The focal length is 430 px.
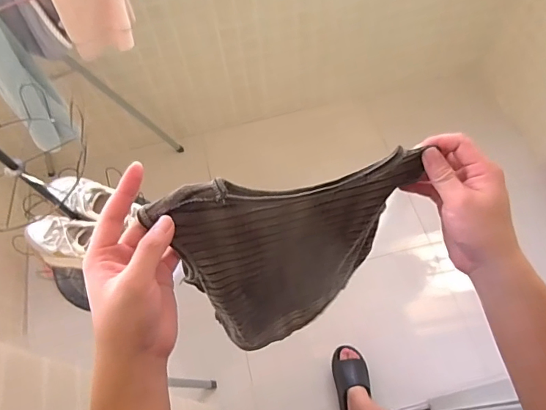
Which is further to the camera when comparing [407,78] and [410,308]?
[407,78]

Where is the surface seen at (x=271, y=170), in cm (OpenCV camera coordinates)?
(-0.7, -16.4, 204.1)

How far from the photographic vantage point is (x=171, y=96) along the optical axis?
5.811 ft

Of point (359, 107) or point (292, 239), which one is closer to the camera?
point (292, 239)

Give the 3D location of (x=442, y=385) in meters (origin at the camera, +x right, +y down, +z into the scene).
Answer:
(0.546, 0.582, 1.370)

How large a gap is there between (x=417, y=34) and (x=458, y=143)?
156.1cm

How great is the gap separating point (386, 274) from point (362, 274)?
0.263 ft

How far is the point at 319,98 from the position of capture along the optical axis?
1.92m

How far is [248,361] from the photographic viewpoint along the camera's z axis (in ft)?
4.81

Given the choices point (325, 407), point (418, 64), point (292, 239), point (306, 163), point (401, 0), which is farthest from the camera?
point (306, 163)

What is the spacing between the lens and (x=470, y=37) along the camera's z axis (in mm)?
1738

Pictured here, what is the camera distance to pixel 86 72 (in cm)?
156.9

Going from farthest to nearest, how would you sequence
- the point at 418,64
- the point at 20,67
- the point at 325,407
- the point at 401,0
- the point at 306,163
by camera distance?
the point at 306,163 → the point at 418,64 → the point at 401,0 → the point at 325,407 → the point at 20,67

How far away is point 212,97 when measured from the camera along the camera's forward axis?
5.942 ft

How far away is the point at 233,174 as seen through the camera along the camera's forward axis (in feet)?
6.59

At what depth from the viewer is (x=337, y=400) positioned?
1.38m

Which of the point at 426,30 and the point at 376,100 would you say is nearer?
the point at 426,30

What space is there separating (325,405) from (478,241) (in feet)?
3.89

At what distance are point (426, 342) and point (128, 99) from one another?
4.690ft

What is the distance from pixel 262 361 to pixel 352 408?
0.33 m

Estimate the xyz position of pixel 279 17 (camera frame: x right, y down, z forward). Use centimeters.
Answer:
(2.4, -69.4, 159.3)

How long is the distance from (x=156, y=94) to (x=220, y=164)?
1.370ft

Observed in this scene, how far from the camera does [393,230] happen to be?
1411 mm
